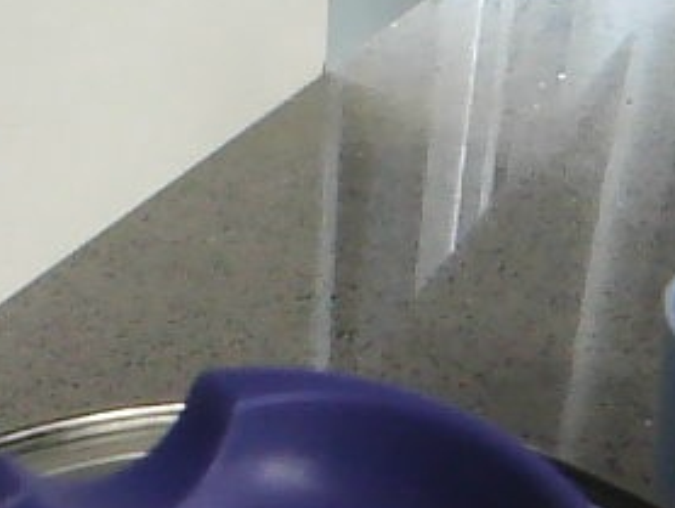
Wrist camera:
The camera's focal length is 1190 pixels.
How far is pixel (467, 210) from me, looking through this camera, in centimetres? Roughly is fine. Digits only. 57
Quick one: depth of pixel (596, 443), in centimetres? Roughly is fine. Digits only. 42
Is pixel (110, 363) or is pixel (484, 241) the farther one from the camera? pixel (484, 241)
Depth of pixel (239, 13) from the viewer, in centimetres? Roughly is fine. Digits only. 61
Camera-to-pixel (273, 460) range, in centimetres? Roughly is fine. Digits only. 12
